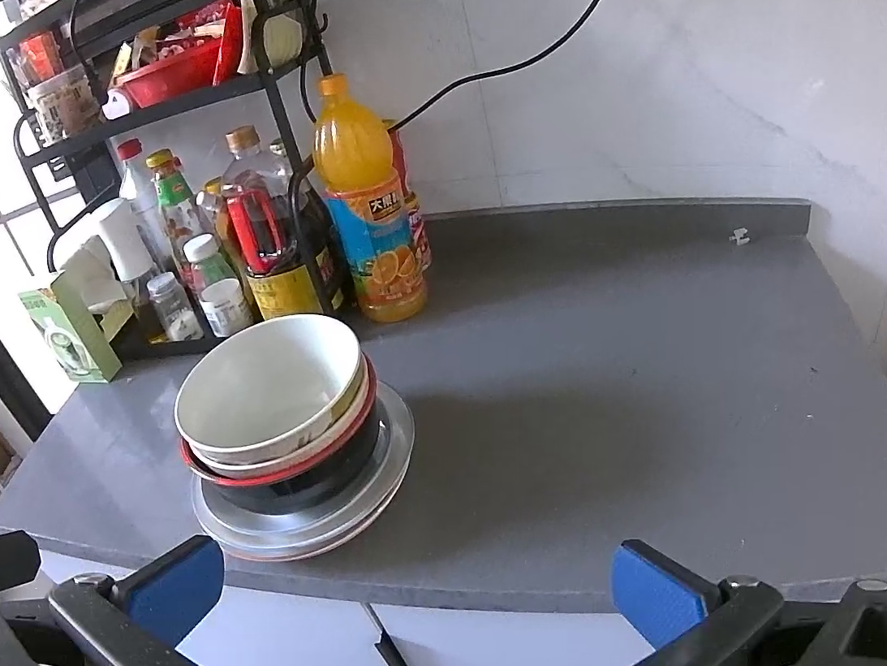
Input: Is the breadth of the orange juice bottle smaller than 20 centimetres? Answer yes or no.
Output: yes
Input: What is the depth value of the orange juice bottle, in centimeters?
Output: 55.6 centimetres
